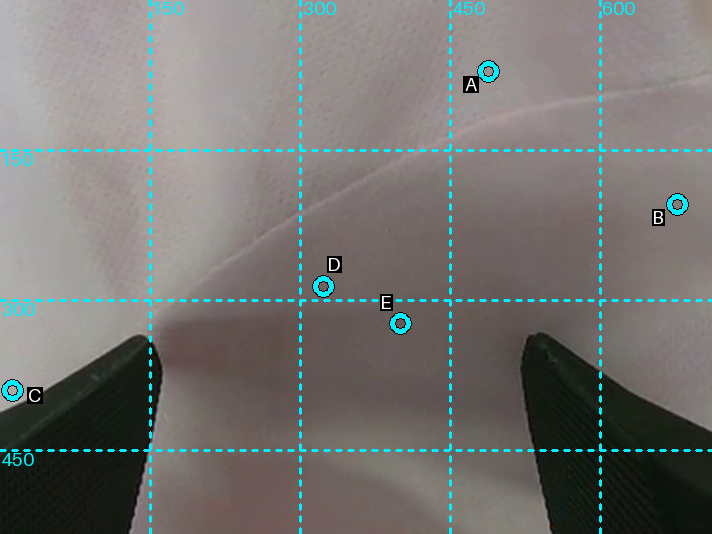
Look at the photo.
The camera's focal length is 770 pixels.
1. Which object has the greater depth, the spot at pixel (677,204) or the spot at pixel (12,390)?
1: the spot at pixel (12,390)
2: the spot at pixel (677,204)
1: the spot at pixel (12,390)
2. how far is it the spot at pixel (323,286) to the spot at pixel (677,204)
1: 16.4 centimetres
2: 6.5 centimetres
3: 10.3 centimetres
2: 6.5 centimetres
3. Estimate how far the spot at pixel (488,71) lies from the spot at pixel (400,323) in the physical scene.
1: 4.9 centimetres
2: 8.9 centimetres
1: 4.9 centimetres
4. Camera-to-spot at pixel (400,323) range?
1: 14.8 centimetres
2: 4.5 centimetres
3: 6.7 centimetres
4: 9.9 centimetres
1: 14.8 centimetres
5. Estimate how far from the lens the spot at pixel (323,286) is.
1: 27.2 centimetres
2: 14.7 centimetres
2: 14.7 centimetres
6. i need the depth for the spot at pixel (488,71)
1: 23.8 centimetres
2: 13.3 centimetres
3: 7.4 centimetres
2: 13.3 centimetres
